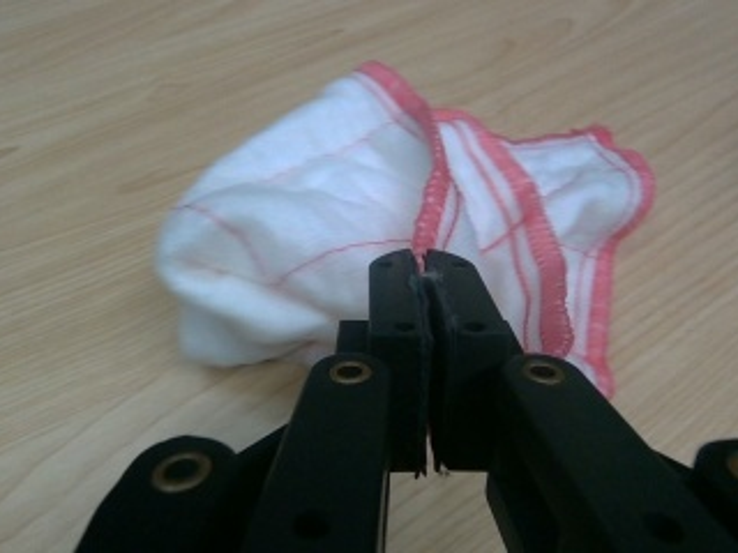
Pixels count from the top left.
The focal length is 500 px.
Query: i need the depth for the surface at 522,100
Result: 24.7 cm.
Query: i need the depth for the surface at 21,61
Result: 27.3 cm.
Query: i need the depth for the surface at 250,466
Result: 6.3 cm.
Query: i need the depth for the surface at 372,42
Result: 27.7 cm.
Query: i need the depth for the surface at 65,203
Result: 21.4 cm.
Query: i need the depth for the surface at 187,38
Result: 28.3 cm.
